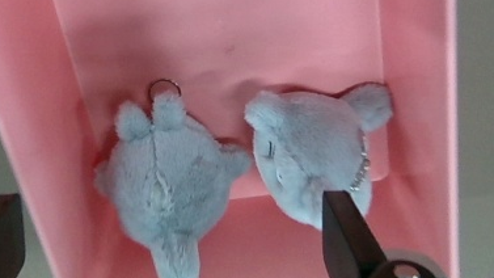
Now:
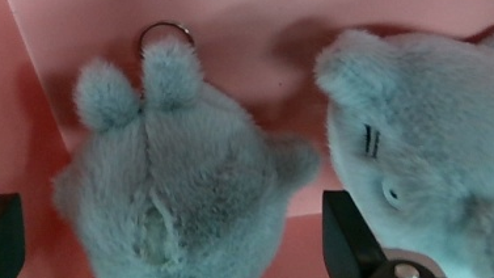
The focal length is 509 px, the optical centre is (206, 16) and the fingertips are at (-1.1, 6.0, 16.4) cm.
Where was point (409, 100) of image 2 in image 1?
[288, 129]
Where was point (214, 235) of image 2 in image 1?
[188, 197]
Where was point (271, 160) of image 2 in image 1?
[222, 160]
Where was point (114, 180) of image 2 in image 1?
[136, 167]
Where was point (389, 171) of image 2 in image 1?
[277, 164]
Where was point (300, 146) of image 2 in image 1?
[239, 153]
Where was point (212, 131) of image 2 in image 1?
[190, 143]
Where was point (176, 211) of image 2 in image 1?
[169, 184]
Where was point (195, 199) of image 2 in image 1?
[180, 178]
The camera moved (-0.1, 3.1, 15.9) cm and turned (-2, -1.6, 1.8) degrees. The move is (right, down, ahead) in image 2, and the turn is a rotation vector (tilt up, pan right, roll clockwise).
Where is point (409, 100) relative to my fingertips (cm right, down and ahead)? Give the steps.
Match in image 1: (288, 129)
Lens distortion: small
Corrected for the turn = (288, 129) rotated by (2, 1.6, -1.8) degrees = (305, 108)
Disparity in x = 305 − 409 = -104 px
Pixels from centre = 305 − 206 = 99 px
Depth = (focal length × move right − pixels from centre × move ahead) / disparity = (509 × (-0.1) − 99 × 15.9) / (-104) = (-50.9 − 1574.1) / (-104) = -1625 / (-104) = 15.6 cm
Right of the camera = (x − centre x) × depth / focal length = (409 − 206) × 15.6 / 509 = 6.2 cm
Down from the camera = (y − centre y) × depth / focal length = (100 − 16) × 15.6 / 509 = 2.6 cm
Offset = (right, down, depth) − fingertips = (6.2, 2.6, 15.6) − (-1.1, 6.0, 16.4) = (7.3, -3.4, -0.8) cm
Would the fingertips close on that exact spot? no
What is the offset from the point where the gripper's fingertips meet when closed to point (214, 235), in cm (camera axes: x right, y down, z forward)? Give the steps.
Match in image 1: (188, 197)
Lens distortion: small
Corrected for the turn = (188, 197) rotated by (2, 1.6, -1.8) degrees = (208, 177)
Disparity in y = 177 − 235 = -58 px
Pixels from centre = 177 − 16 = 161 px
Depth = (focal length × move down − pixels from centre × move ahead) / disparity = (509 × 3.1 − 161 × 15.9) / (-58) = (1577.9 − 2559.9) / (-58) = -982 / (-58) = 16.9 cm
Right of the camera = (x − centre x) × depth / focal length = (214 − 206) × 16.9 / 509 = 0.3 cm
Down from the camera = (y − centre y) × depth / focal length = (235 − 16) × 16.9 / 509 = 7.3 cm
Offset = (right, down, depth) − fingertips = (0.3, 7.3, 16.9) − (-1.1, 6.0, 16.4) = (1.4, 1.3, 0.5) cm
Would the fingertips close on that exact spot? maybe
